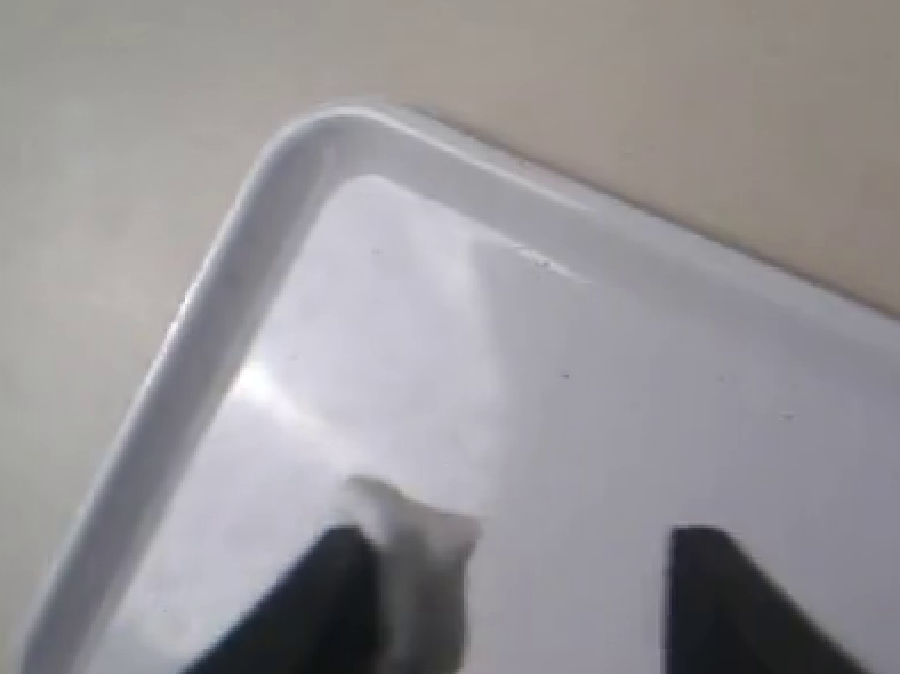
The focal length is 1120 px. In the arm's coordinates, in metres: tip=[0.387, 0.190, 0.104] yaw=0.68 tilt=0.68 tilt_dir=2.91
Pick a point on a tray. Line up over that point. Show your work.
Tray: at (830, 496)
Going straight down, the gripper lands at: (773, 562)
Offset right in the image ≈ 0.011 m
Offset up in the image ≈ 0.013 m
Image right, in the arm's axes = (cos(yaw), sin(yaw)) = (cos(0.68), sin(0.68)) = (0.778, 0.629)
Image up, in the arm's axes = (-sin(yaw), cos(yaw)) = (-0.629, 0.778)
Move = offset right × image right + offset up × image up = 0.011 × (0.778, 0.629) + 0.013 × (-0.629, 0.778) = (0.000, 0.017) m
Goal = tip + move = (0.387, 0.190) + (0.000, 0.017) = (0.387, 0.207) m
Distance to move = √(0.000² + 0.017²) = 0.017 m
Already lined up (within 0.02 m)? 0.017 < 0.02, so yes
